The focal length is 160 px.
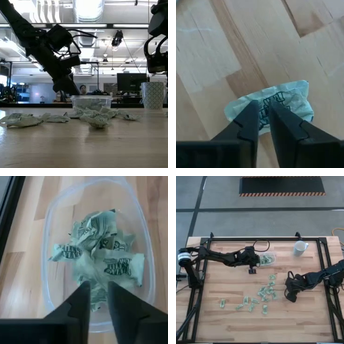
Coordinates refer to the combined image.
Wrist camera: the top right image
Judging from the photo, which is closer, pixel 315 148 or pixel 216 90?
pixel 315 148

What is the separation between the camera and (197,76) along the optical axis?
0.113 m

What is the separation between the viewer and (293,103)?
105 millimetres

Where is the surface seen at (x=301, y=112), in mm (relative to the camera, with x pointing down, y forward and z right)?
(18, 104, 26)

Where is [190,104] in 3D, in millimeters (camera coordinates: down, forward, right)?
(14, 114, -50)

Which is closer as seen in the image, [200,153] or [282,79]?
[200,153]

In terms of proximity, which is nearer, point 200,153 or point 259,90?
point 200,153

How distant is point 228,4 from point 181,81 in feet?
0.207

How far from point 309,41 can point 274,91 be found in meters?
0.039

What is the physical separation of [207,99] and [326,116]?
81 millimetres

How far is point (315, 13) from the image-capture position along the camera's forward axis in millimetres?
105

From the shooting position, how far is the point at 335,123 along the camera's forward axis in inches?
4.25

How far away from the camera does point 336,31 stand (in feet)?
0.344

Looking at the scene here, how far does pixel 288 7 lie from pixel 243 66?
1.91 inches

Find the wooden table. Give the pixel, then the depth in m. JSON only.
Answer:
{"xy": [193, 57], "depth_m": 0.112}

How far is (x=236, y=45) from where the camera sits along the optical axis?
0.360ft

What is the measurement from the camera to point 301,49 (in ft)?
0.351

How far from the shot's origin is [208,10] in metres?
0.110
